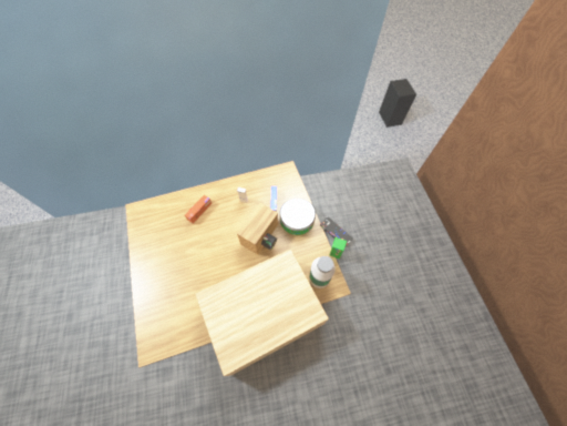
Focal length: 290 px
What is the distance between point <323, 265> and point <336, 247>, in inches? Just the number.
3

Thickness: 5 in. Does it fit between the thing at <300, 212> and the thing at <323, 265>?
no

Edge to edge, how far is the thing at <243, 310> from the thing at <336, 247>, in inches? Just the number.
3

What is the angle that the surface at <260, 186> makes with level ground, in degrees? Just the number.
0

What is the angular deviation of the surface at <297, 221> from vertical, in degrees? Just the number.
89

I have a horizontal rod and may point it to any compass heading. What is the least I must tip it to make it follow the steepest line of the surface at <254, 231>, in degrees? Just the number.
0

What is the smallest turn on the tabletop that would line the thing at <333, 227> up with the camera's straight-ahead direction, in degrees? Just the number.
44

